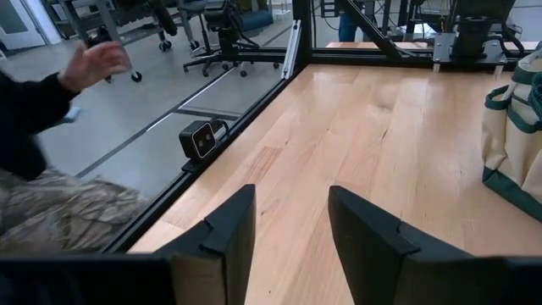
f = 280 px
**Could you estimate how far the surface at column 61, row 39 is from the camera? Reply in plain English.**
It's 4.30 m away.

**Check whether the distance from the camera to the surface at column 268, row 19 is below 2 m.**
nope

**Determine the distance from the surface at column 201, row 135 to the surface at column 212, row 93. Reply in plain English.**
About 2.38 m.

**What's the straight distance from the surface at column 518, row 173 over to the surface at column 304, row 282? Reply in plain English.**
0.25 m or so.

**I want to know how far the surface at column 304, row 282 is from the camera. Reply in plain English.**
It's about 0.25 m away.

